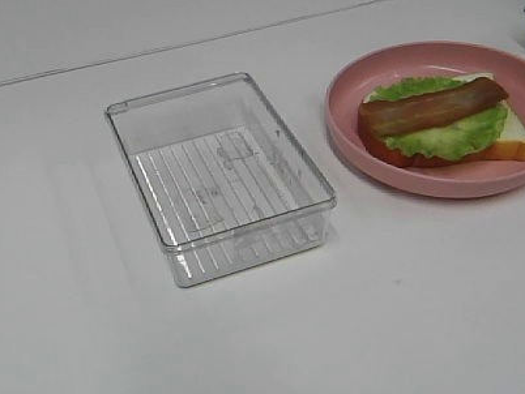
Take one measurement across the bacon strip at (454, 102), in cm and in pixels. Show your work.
True size: about 12.8 cm
Opposite edges: (359, 124), (506, 91)
Size in the image = sqrt((506 - 359)^2 + (124 - 91)^2) = 151 px
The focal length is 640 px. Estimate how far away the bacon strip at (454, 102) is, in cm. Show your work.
Depth = focal length * true size / size in the image = 640 * 12.8 / 151 = 54.3 cm
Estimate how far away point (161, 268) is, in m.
0.49
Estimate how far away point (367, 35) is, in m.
0.71
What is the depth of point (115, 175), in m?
0.56
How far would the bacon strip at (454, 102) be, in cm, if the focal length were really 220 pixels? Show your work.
Depth = focal length * true size / size in the image = 220 * 12.8 / 151 = 18.6 cm
